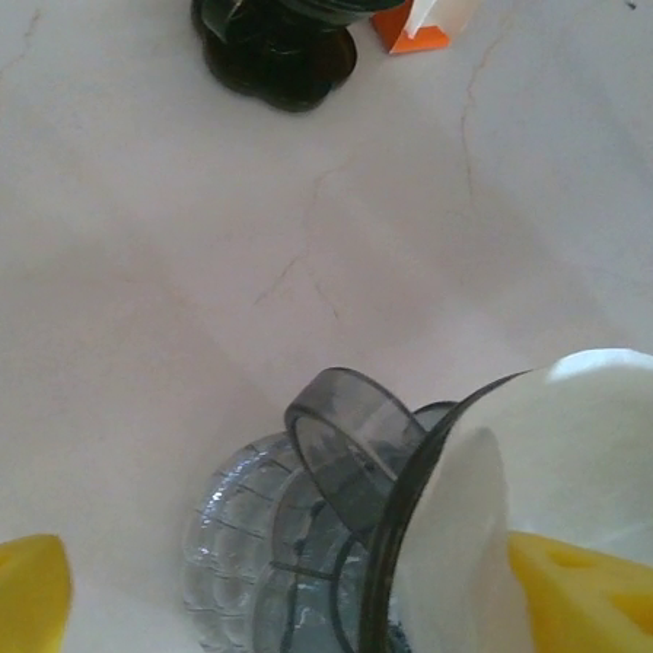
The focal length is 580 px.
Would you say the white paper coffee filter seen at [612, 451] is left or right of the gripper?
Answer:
Right
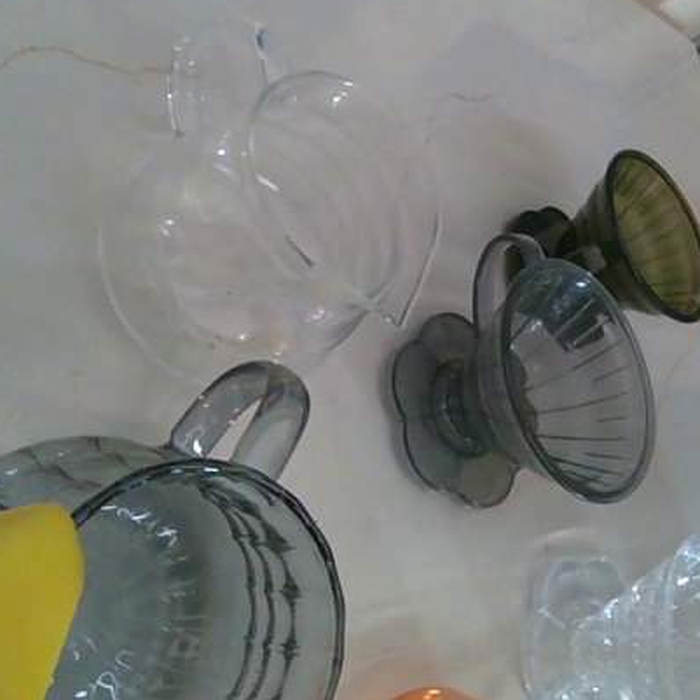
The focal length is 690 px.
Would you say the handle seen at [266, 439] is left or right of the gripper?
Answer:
Left
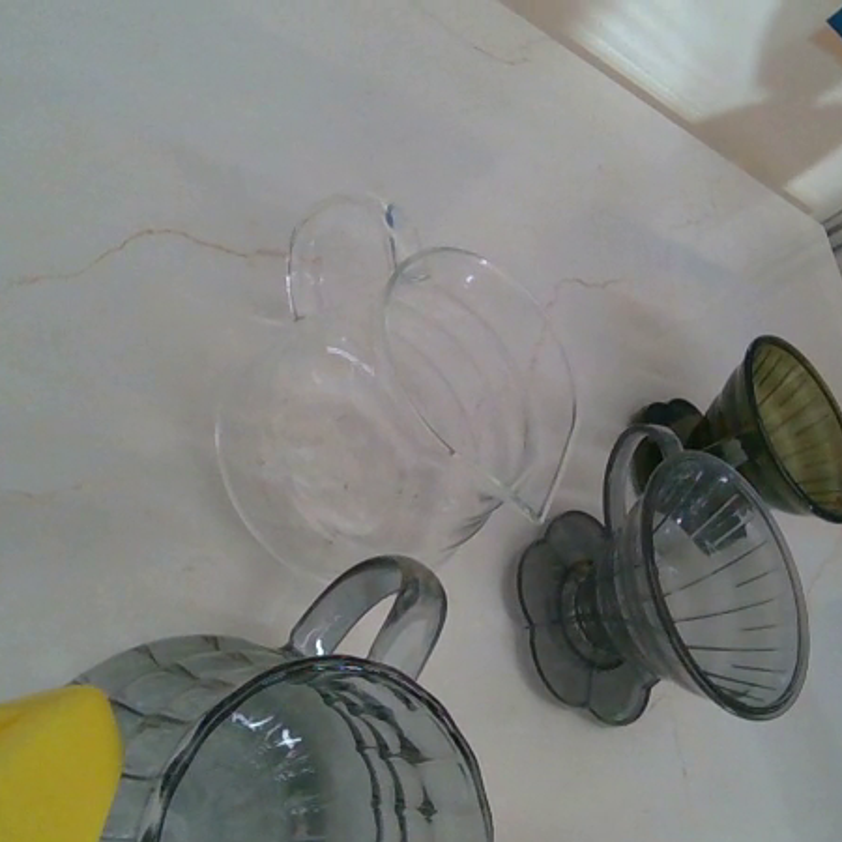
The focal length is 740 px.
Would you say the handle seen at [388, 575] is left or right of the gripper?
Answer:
Left
